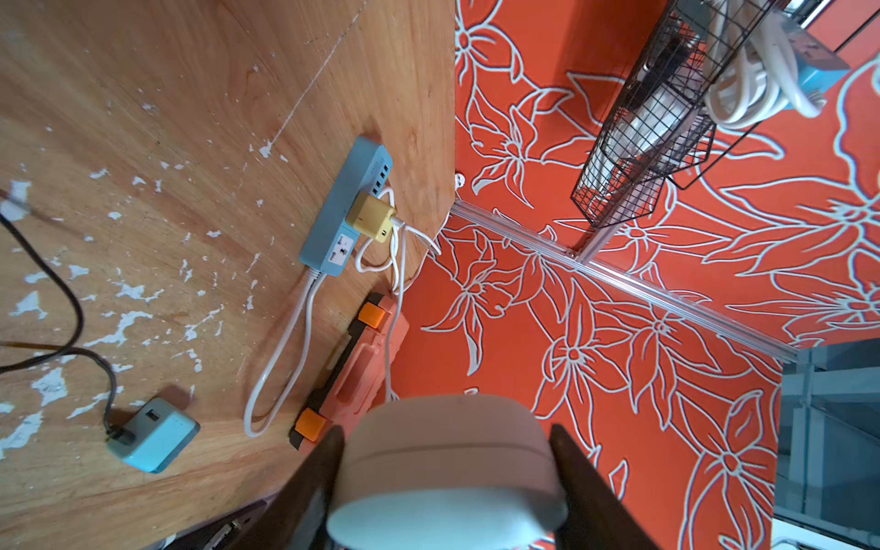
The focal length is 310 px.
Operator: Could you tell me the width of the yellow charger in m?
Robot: Side to side, the width of the yellow charger is about 0.052 meters.
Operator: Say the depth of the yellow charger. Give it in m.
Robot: The camera sees the yellow charger at a depth of 0.349 meters.
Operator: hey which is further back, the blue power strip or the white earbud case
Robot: Of the blue power strip and the white earbud case, the one farther from the camera is the blue power strip.
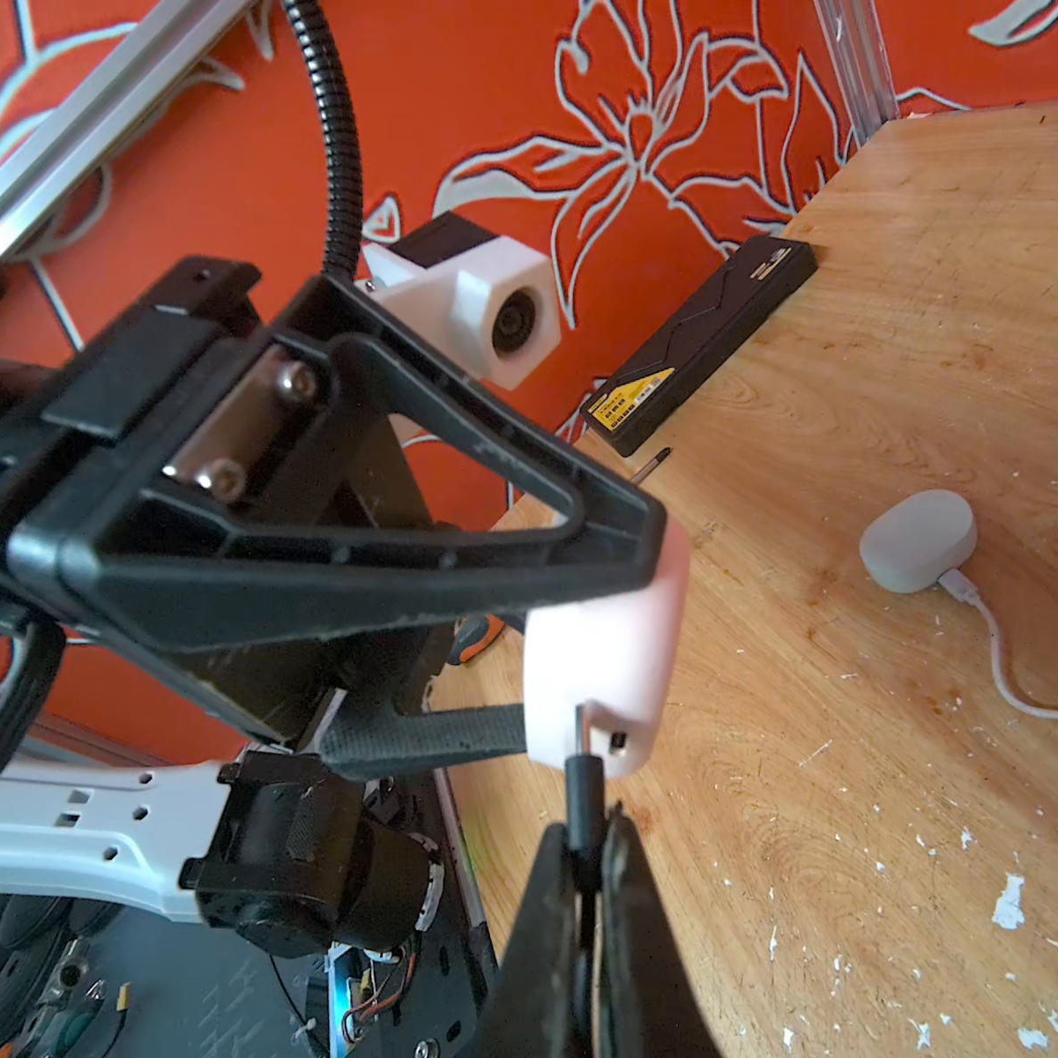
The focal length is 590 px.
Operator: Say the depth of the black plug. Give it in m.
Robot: The camera sees the black plug at a depth of 0.087 meters.
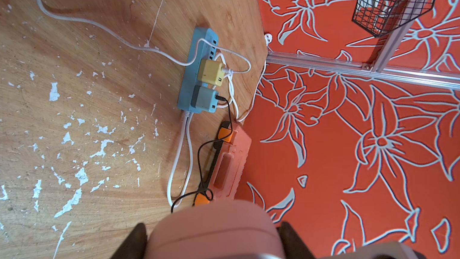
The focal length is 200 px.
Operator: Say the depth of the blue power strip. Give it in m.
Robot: The camera sees the blue power strip at a depth of 0.395 meters.
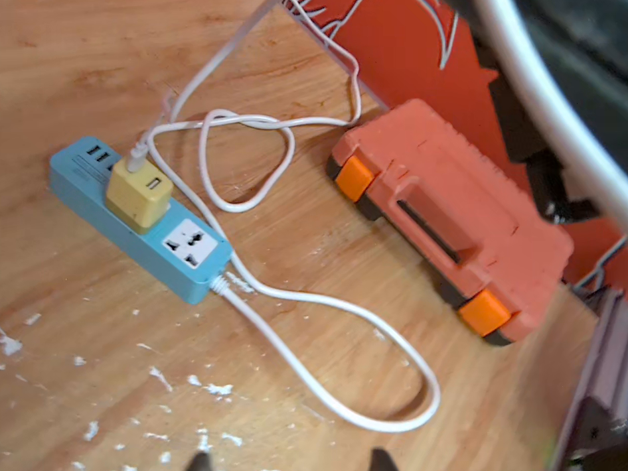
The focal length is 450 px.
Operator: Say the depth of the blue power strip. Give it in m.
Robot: The camera sees the blue power strip at a depth of 0.355 meters.
